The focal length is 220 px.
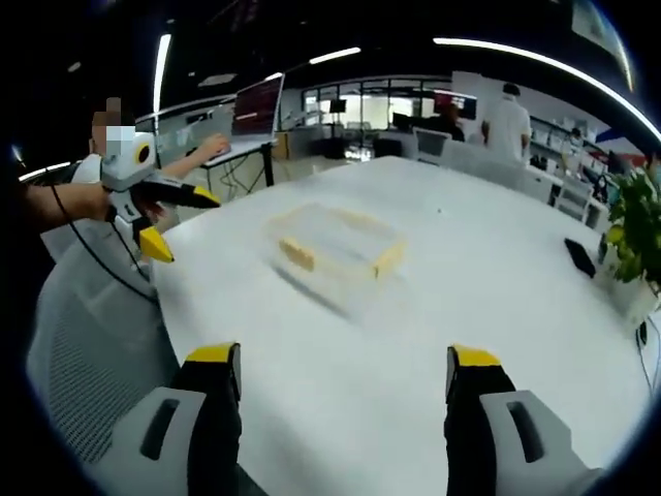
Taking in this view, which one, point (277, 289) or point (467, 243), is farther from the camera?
point (467, 243)

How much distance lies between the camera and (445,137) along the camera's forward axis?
174.8 cm

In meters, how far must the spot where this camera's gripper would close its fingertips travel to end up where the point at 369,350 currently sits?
0.098

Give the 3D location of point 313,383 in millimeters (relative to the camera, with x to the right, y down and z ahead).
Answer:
(-25, 126, 181)

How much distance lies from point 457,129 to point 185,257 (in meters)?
2.470

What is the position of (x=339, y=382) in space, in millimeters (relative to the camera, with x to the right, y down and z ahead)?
(-1, 125, 182)

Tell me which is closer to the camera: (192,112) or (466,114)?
(466,114)

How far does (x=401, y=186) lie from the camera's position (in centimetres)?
64.6

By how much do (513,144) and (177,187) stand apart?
2545 millimetres

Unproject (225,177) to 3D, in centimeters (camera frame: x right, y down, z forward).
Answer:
(-55.2, -35.9, 91.2)

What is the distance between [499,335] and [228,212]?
62.2 cm

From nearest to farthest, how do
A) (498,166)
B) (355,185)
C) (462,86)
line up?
(355,185) < (498,166) < (462,86)

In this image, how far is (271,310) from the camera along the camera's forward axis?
258 mm

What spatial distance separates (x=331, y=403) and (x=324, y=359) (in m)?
0.049

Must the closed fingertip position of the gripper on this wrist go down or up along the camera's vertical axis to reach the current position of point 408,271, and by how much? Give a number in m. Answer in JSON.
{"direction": "up", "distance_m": 0.026}

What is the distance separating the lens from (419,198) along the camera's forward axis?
562mm

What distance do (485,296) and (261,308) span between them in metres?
0.310

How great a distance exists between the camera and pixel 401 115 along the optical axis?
3.898 metres

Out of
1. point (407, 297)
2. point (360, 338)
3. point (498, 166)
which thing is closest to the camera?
point (360, 338)

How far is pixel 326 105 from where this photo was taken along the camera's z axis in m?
4.541

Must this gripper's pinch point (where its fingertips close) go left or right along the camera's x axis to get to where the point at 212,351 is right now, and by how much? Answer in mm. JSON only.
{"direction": "left", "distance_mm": 75}

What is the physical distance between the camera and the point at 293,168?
3851 millimetres

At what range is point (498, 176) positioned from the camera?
812 mm

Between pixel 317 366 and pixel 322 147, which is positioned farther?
pixel 322 147

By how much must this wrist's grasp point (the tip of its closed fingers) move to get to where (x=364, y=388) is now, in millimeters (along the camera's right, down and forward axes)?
(11, 73, 49)

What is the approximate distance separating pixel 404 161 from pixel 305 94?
5.208 metres

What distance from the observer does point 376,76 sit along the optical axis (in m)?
3.670
